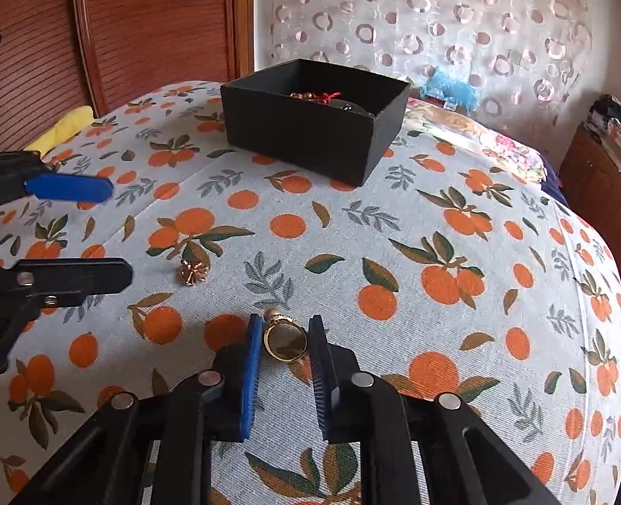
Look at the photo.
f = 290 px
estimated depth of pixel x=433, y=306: 0.143m.
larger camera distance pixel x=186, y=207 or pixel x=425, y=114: Pixel x=425, y=114.
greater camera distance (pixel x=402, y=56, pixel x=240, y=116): Pixel x=402, y=56.
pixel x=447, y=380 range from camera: 0.117m.
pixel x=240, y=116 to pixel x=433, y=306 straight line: 0.193m.
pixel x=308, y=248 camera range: 0.163m.
